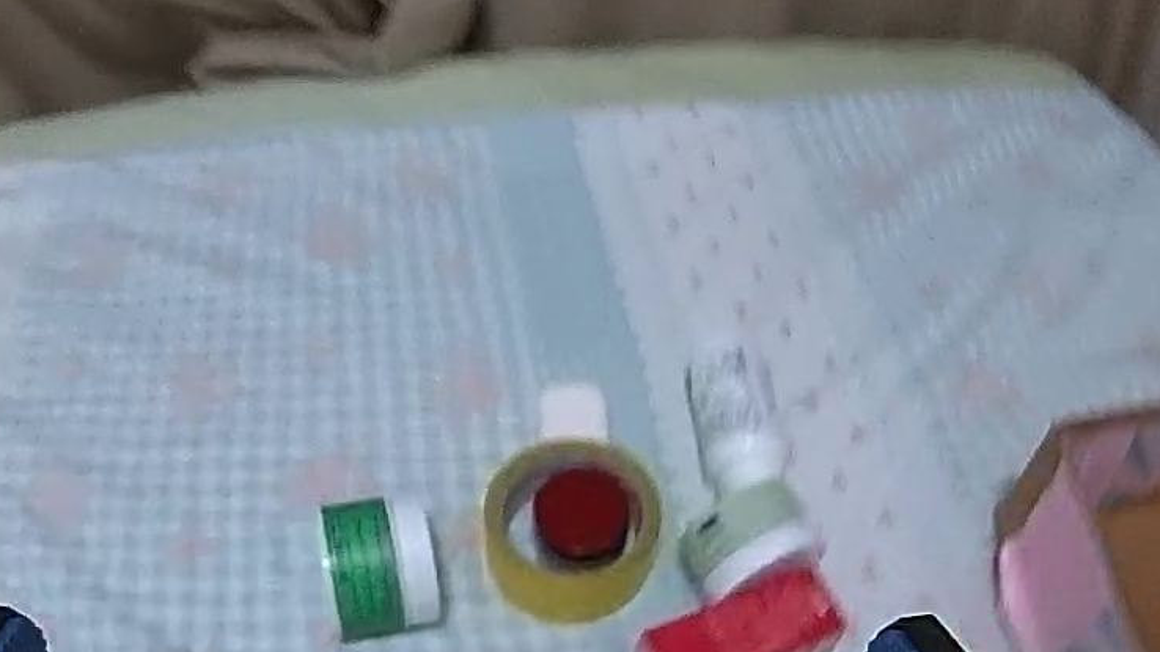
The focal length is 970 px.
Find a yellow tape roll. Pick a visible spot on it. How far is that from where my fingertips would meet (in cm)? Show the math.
Where the fingertips would meet: at (457, 598), depth: about 13.1 cm
Yellow tape roll: at (569, 599), depth: about 49.2 cm
Forward = object depth - fingertip depth = 49.2 - 13.1 = 36.1 cm
Right of the fingertips: about 5.8 cm
Down from the fingertips: about 9.7 cm
Total distance = sqrt(forward^2 + right^2 + down^2) = sqrt(36.1^2 + 5.8^2 + 9.7^2) = 37.8 cm
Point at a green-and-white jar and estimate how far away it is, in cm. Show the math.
Position in the image: (378, 566)
Opposite edges: (324, 576), (438, 557)
Size in pixels = sqrt((438 - 324)^2 + (576 - 557)^2) = 116 px
Actual size: about 5.8 cm
Depth = focal length * actual size / size in pixels = 970 * 5.8 / 116 = 48.5 cm
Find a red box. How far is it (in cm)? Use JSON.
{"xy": [744, 644], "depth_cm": 44.7}
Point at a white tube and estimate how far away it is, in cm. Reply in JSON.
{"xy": [744, 453], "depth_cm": 52.6}
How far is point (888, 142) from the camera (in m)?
0.761
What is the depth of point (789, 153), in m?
0.751
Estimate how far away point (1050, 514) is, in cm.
44.5
